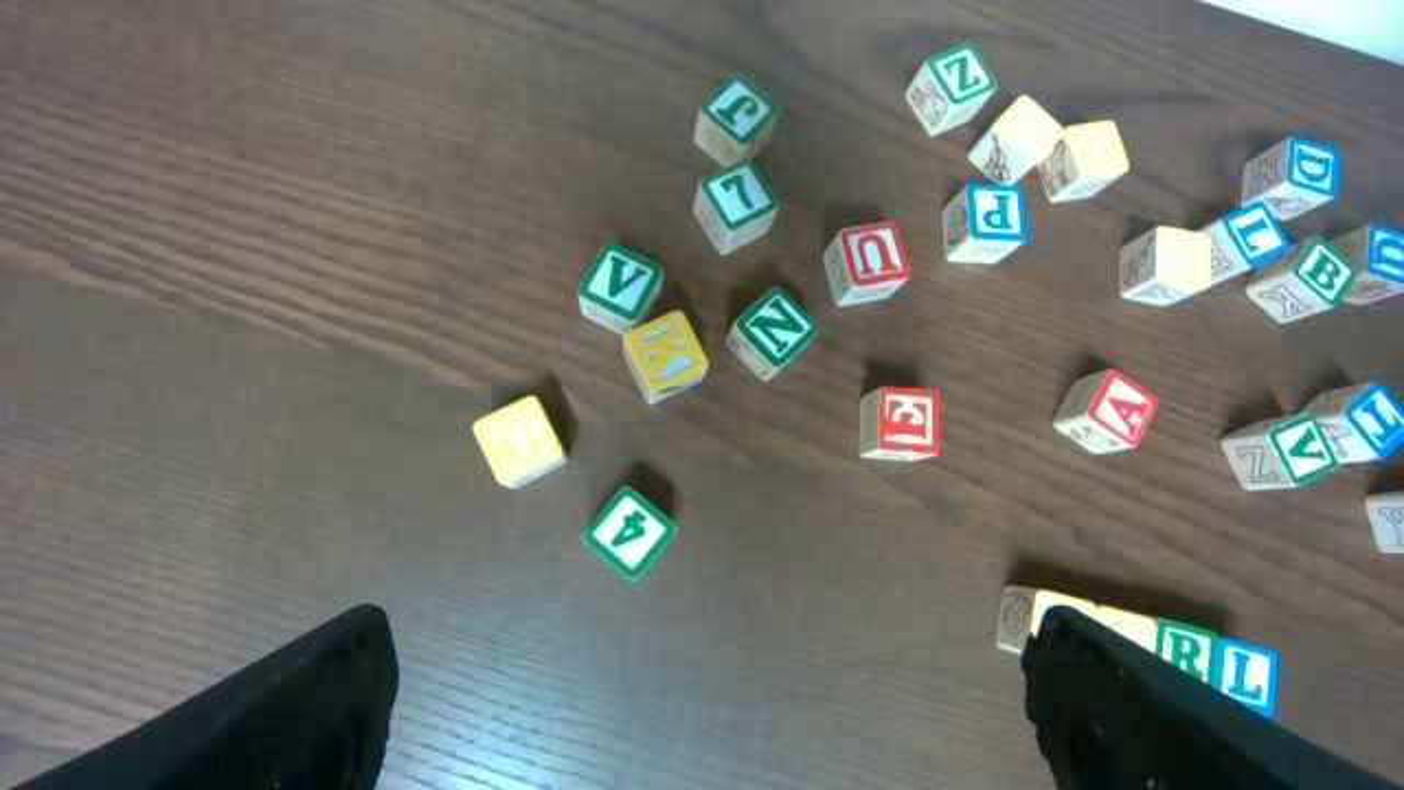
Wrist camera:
Interpolating halfway from the cube at (1295, 172) toward the wooden block at (738, 117), is the new point to the left or right of where you started?
Options: left | right
left
From the camera's view, which side of the cube at (1295, 172) should I push, right or left, to slide it toward the wooden block at (738, 117)?
Options: left | right
right
